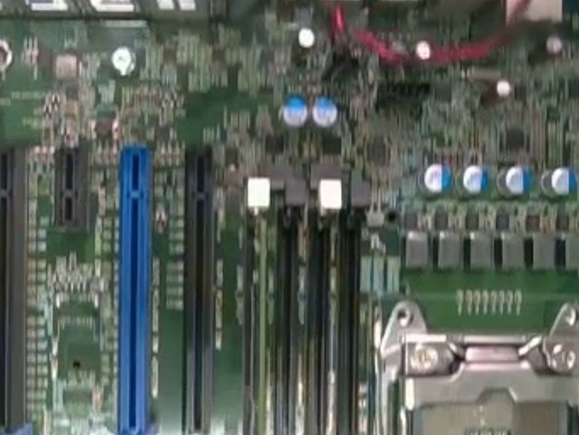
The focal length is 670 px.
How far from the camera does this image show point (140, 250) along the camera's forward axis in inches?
8.36

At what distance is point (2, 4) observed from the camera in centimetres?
20.2

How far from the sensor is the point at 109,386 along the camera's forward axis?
21.6 centimetres

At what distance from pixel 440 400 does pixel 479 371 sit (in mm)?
16

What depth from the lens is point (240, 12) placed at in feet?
0.722

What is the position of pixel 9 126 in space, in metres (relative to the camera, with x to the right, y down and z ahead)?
(-0.092, -0.030, 0.213)

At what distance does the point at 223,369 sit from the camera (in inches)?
8.63

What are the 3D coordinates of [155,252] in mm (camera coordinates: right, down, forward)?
(-44, 11, 218)

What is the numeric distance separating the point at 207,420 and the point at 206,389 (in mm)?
10

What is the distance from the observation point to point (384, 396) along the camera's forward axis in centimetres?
22.2

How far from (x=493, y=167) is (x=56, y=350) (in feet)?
0.514

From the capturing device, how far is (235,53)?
0.723ft

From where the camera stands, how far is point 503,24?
20.4cm

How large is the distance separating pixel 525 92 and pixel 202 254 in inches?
4.74

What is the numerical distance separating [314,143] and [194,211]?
0.046 metres

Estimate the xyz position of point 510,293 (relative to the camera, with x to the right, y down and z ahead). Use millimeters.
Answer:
(73, 25, 228)

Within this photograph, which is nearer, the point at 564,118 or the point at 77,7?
the point at 77,7

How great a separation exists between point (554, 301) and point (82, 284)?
6.19 inches

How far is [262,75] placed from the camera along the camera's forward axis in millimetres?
221
